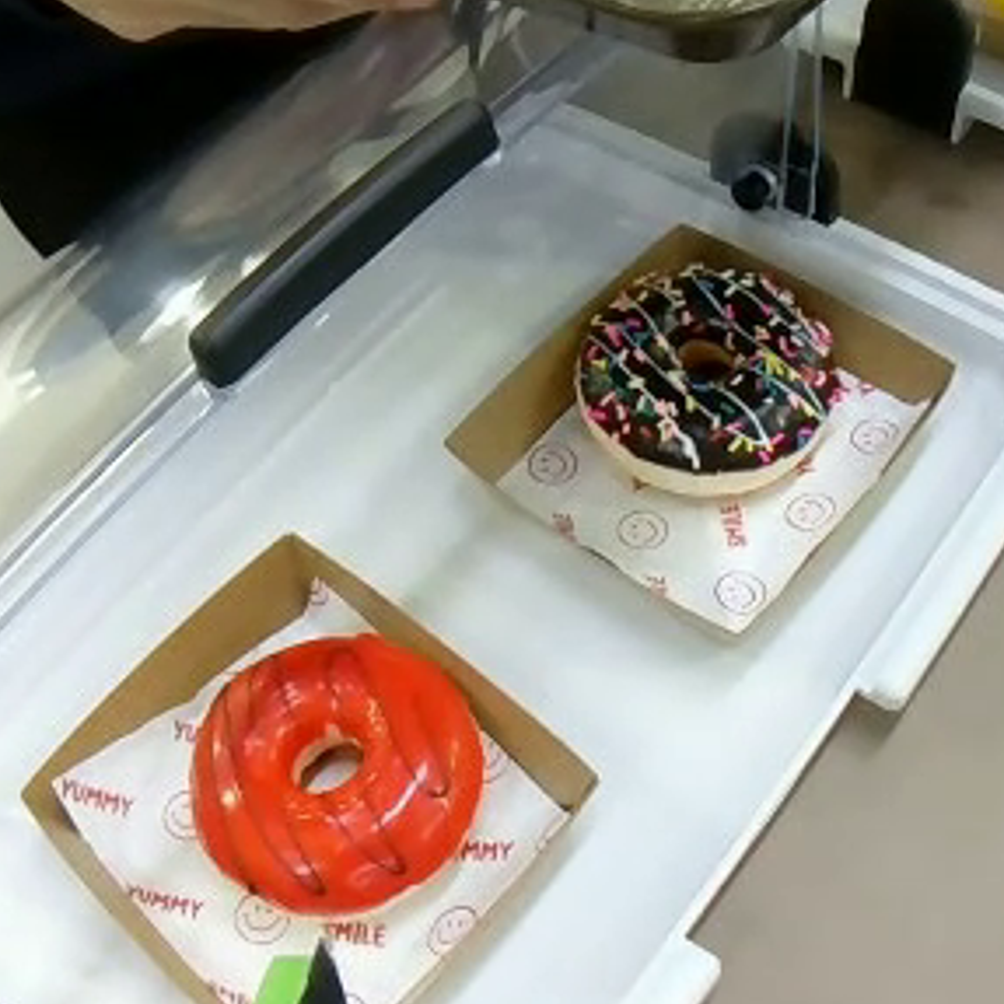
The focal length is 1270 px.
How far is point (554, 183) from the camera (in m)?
0.549
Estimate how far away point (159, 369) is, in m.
0.260
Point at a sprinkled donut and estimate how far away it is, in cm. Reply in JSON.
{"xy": [708, 376], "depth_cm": 44.9}
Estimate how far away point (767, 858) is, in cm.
39.8
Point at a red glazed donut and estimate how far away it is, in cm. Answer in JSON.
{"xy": [341, 848], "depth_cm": 35.8}
